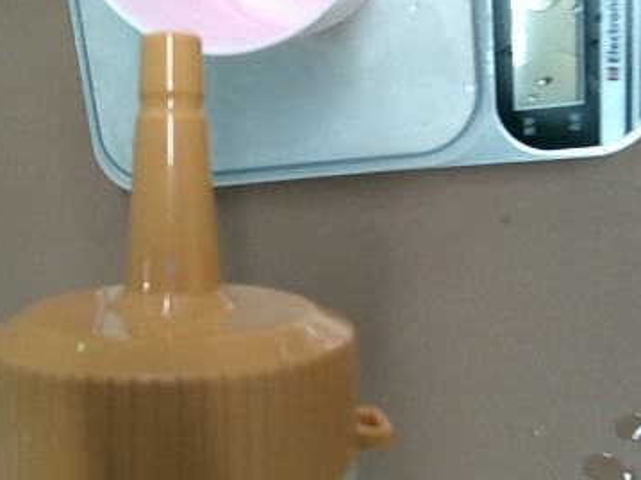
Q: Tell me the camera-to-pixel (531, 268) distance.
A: 10.8 inches.
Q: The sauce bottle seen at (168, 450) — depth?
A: 3.0 inches.
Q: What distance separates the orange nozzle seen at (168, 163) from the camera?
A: 6.7 inches.
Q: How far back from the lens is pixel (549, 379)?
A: 11.1 inches.
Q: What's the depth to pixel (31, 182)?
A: 12.2 inches.
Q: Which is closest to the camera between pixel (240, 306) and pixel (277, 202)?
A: Pixel (240, 306).
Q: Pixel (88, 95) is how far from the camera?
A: 10.0 inches.
